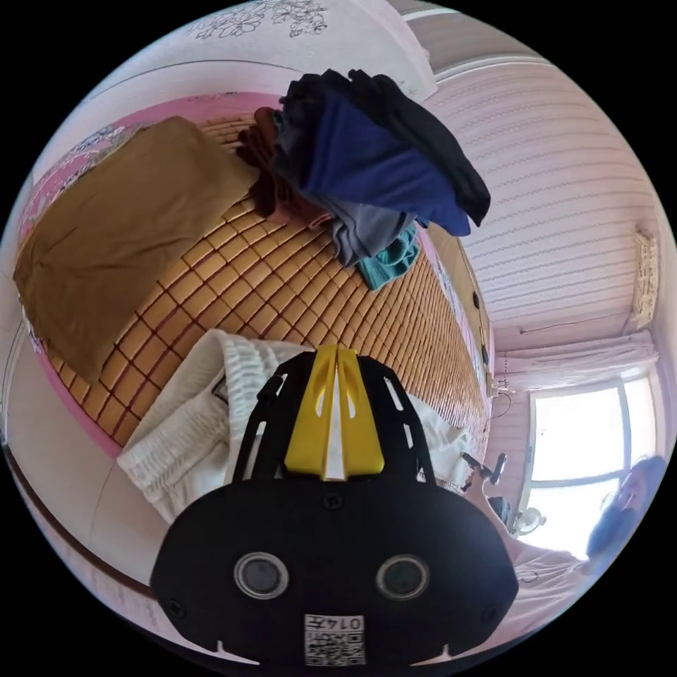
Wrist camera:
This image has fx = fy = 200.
Question: Could you check if the point at (289, 289) is closer to the camera than 60 centimeters? (yes/no)
Answer: yes

Question: Estimate depth: the point at (455, 407).
Answer: 75.9 centimeters

Question: Quick one: depth of the point at (274, 175)?
Answer: 22.1 centimeters

